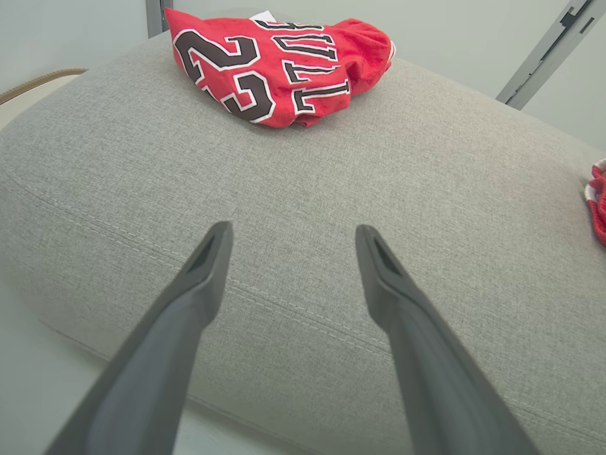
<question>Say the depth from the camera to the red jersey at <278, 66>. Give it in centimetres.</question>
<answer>About 25.4 centimetres.</answer>
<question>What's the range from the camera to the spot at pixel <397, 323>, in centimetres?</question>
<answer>About 7.6 centimetres.</answer>
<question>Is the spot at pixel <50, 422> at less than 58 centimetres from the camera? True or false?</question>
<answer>True.</answer>
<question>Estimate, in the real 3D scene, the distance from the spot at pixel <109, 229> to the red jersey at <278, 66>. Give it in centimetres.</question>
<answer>About 18.6 centimetres.</answer>
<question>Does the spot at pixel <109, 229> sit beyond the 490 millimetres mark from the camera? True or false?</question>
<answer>False.</answer>
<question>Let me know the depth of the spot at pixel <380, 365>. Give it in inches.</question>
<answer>About 8.6 inches.</answer>
